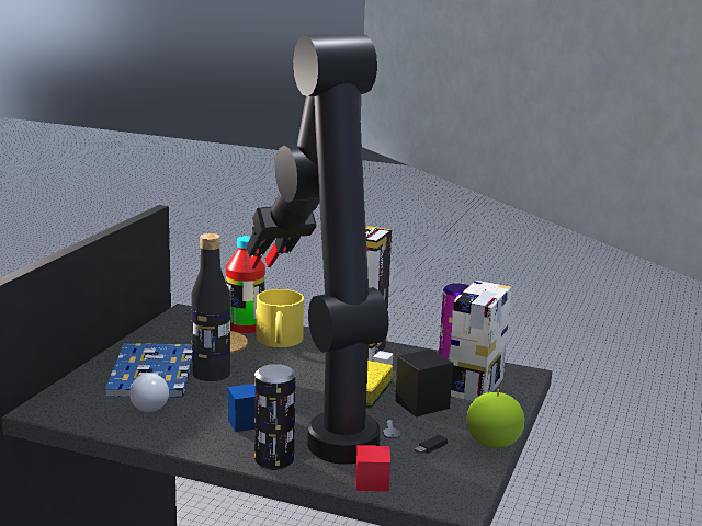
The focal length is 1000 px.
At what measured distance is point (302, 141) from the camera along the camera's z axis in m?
1.32

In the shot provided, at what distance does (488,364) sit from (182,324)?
0.58 meters

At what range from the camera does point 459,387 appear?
1542mm

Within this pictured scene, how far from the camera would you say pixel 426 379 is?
4.827 ft

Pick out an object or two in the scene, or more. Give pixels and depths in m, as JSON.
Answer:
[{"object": "book", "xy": [151, 361], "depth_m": 1.608}, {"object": "block", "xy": [373, 468], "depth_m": 1.277}, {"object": "mug", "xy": [280, 318], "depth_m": 1.664}, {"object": "plug", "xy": [431, 444], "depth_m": 1.389}]

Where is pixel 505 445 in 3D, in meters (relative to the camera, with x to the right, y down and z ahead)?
(0.214, 0.253, 1.383)

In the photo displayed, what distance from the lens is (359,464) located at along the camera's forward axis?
1275 millimetres

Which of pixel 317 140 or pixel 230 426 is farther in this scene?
pixel 230 426

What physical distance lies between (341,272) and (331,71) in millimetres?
255

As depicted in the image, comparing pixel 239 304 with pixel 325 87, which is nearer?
pixel 325 87

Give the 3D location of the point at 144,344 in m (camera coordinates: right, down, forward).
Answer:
(-0.346, 0.137, 1.668)

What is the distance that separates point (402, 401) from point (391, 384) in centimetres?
7.9

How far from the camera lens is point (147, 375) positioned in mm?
1457

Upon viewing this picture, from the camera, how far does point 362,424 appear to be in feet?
4.48

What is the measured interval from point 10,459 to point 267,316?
46.5 cm

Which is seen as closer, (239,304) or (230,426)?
(230,426)

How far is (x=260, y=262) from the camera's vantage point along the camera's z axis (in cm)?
174.6

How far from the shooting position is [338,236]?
4.210 feet
